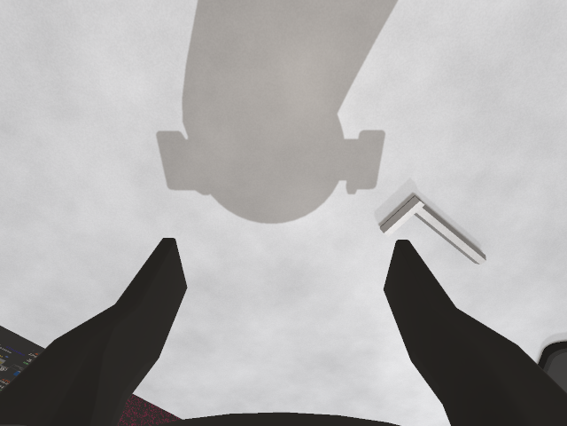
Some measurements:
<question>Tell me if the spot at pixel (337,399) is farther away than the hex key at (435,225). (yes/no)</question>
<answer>yes</answer>
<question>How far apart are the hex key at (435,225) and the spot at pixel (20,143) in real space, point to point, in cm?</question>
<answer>22.1cm</answer>
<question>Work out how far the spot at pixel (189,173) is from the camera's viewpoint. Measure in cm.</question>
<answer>15.1cm</answer>
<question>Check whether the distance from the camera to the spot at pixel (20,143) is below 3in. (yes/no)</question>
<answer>no</answer>
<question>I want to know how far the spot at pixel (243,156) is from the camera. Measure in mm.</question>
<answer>147mm</answer>
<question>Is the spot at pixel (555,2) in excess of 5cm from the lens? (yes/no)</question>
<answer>yes</answer>
